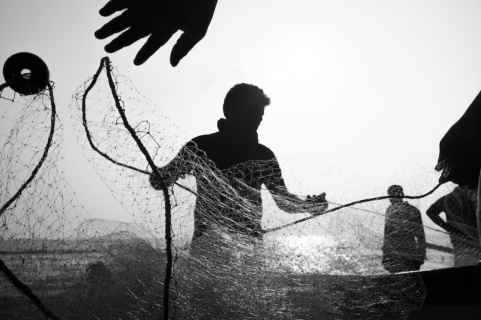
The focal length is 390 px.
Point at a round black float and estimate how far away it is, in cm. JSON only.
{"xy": [25, 73], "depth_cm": 113.4}
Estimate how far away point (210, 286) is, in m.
1.26
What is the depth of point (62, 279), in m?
1.43
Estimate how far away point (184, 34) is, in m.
1.08
